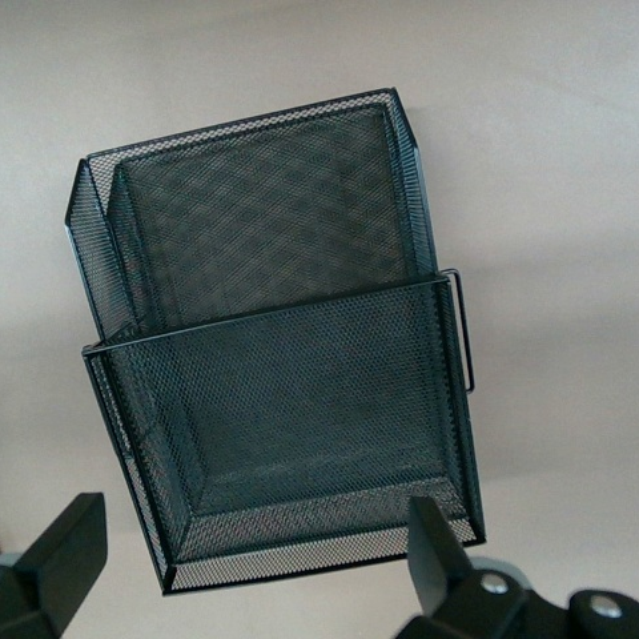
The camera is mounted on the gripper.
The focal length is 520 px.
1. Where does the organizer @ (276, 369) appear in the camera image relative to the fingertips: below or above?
above
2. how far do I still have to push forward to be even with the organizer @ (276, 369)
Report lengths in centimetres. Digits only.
33.3
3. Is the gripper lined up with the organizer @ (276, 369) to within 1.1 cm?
no
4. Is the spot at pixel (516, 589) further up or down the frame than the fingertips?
down
